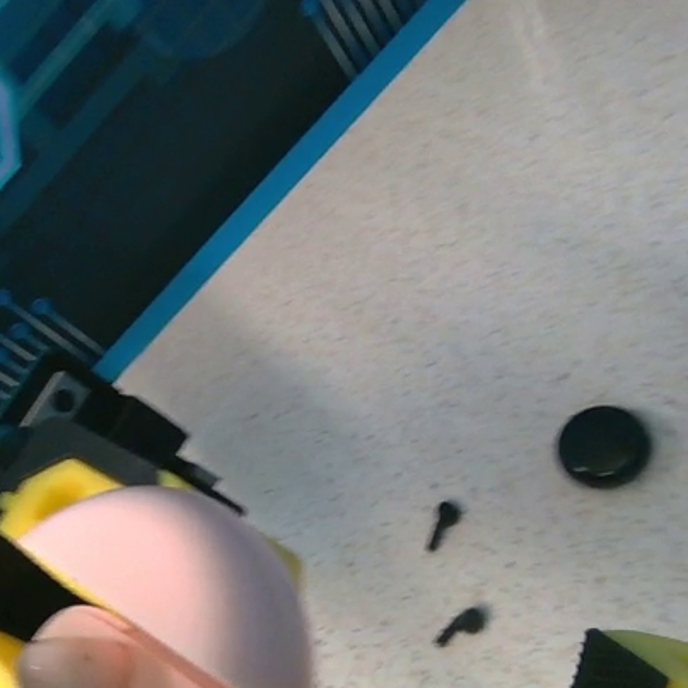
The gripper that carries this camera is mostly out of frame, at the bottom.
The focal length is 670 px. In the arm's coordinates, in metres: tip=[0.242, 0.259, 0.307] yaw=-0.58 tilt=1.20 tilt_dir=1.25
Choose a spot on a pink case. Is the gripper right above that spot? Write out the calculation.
Pink case: pixel (164, 666)
Spot straight below the gripper: (261, 664)
Gap right in the image ≈ -0.005 m
Gap up in the image ≈ -0.003 m
Image right, in the arm's axes = (cos(yaw), sin(yaw)) = (cos(-0.58), sin(-0.58)) = (0.836, -0.548)
Image up, in the arm's axes = (-sin(yaw), cos(yaw)) = (0.548, 0.836)
Move = gap right * image right + gap up * image up = -0.005 * (0.836, -0.548) + (-0.003) * (0.548, 0.836) = (-0.006, 0.000) m
New position = tip + move = (0.242, 0.259) + (-0.006, 0.000) = (0.236, 0.259) m
Length of the move = sqrt((-0.006)^2 + 0.000^2) = 0.006 m
Lined up (within 0.02 m)? 0.006 < 0.02, so yes
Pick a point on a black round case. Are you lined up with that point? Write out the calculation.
Black round case: pixel (603, 446)
Spot straight below the gripper: (261, 664)
Gap right in the image ≈ 0.040 m
Gap up in the image ≈ 0.179 m
Image right, in the arm's axes = (cos(yaw), sin(yaw)) = (cos(-0.58), sin(-0.58)) = (0.836, -0.548)
Image up, in the arm's axes = (-sin(yaw), cos(yaw)) = (0.548, 0.836)
Move = gap right * image right + gap up * image up = 0.040 * (0.836, -0.548) + 0.179 * (0.548, 0.836) = (0.132, 0.128) m
New position = tip + move = (0.242, 0.259) + (0.132, 0.128) = (0.374, 0.387) m
Length of the move = sqrt(0.132^2 + 0.128^2) = 0.184 m
Lined up (within 0.02 m)? 0.184 >= 0.02, so no
